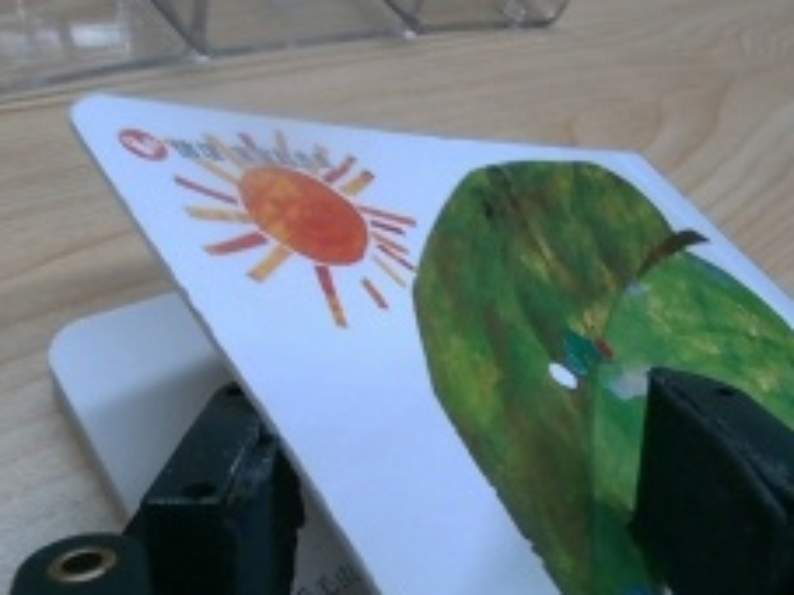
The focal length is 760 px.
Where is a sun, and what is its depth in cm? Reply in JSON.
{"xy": [288, 194], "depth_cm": 11.2}
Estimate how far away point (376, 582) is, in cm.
7.7
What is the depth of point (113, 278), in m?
0.166
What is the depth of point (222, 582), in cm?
7.1
